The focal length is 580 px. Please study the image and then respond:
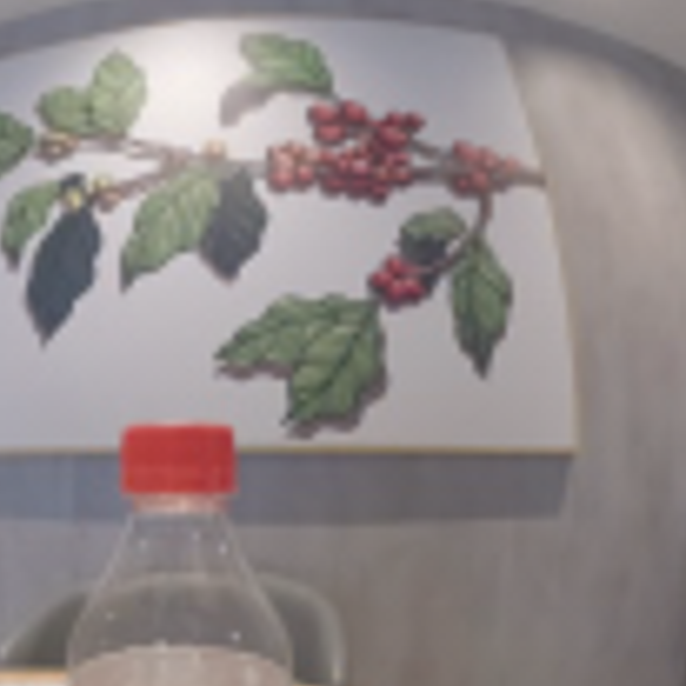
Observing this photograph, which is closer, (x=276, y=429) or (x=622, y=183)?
(x=276, y=429)

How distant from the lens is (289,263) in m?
1.34

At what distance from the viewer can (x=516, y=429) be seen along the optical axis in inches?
53.15

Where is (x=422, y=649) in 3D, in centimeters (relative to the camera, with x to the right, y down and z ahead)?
(22.4, 70.5, 125.5)

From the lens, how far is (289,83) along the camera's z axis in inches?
56.66

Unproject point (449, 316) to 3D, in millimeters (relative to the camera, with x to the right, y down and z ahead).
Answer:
(253, -71, 1371)

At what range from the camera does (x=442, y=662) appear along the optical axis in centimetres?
125.8

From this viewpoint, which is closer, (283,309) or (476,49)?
(283,309)

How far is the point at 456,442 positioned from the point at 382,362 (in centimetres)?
24.7

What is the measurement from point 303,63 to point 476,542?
1.29 m

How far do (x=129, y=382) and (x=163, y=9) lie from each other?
113.2 cm

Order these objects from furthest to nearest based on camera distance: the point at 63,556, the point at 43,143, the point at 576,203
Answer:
the point at 576,203, the point at 43,143, the point at 63,556

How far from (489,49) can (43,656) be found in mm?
1915

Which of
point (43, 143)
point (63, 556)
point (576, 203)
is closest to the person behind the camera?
point (63, 556)

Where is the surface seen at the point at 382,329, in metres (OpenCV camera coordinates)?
(0.093, -0.034, 1.344)

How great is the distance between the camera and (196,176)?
1360 mm

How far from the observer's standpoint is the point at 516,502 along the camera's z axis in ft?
4.41

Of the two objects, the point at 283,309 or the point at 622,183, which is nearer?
the point at 283,309

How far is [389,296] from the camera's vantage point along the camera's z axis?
135.9 centimetres

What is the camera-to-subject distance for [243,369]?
129.1 cm

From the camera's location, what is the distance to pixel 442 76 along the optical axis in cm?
150.3

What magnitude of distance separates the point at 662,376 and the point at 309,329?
1.02m

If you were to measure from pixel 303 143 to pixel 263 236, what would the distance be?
10.94 inches
